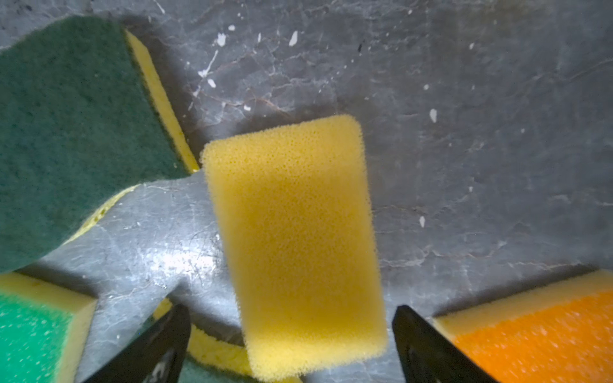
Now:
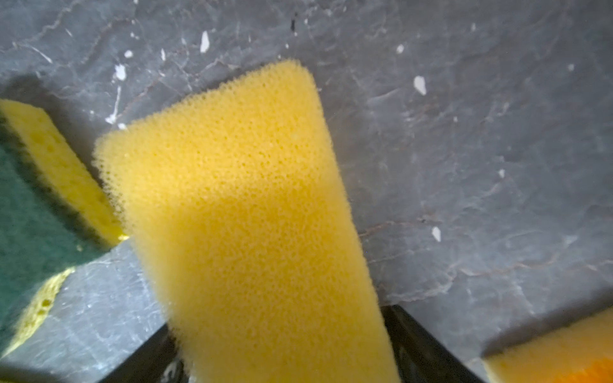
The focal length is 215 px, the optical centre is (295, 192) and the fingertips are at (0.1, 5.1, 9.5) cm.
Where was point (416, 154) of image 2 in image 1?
[421, 162]
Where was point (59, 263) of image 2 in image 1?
[155, 174]
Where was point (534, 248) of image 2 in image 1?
[480, 245]
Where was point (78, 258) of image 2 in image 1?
[170, 173]
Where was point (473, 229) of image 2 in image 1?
[446, 223]
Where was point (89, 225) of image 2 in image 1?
[178, 151]
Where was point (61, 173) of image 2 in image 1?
[162, 104]
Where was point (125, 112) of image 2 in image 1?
[216, 71]
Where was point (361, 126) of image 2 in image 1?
[389, 132]
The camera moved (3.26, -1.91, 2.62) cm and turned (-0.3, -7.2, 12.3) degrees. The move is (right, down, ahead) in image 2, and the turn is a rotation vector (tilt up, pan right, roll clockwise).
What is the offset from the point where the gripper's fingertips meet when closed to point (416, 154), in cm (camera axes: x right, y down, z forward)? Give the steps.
In image 1: (421, 162)
Lens distortion: small
Without the rotation = (421, 162) rotated by (0.3, 7.2, -12.3) degrees = (450, 127)
Disparity in x = 450 - 416 = 34 px
Pixels from centre = 450 - 295 = 155 px
Depth = (focal length * move right - pixels from centre * move ahead) / disparity = (215 * 3.26 - 155 * 2.62) / 34 = (700.9 - 406.1) / 34 = 294.8 / 34 = 8.7 cm
Right of the camera = (x - centre x) * depth / focal length = (416 - 295) * 8.7 / 215 = 4.9 cm
Down from the camera = (y - centre y) * depth / focal length = (154 - 192) * 8.7 / 215 = -1.5 cm
From the fingertips = (right, down, depth) - fingertips = (4.9, -1.5, 8.7) - (0.1, 5.1, 9.5) = (4.8, -6.6, -0.8) cm
Between the fingers? no
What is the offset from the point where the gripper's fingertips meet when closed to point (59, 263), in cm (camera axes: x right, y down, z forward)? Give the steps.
In image 1: (155, 174)
Lens distortion: small
Without the rotation = (155, 174) rotated by (0.3, 7.2, -12.3) degrees = (190, 200)
Disparity in x = 190 - 59 = 131 px
Pixels from centre = 190 - 295 = -105 px
Depth = (focal length * move right - pixels from centre * move ahead) / disparity = (215 * 3.26 - (-105) * 2.62) / 131 = (700.9 - (-275.1)) / 131 = 976 / 131 = 7.5 cm
Right of the camera ~ -8.3 cm
Down from the camera ~ 2.3 cm
From the fingertips = (right, down, depth) - fingertips = (-8.3, 2.3, 7.5) - (0.1, 5.1, 9.5) = (-8.4, -2.8, -2.0) cm
Between the fingers? no
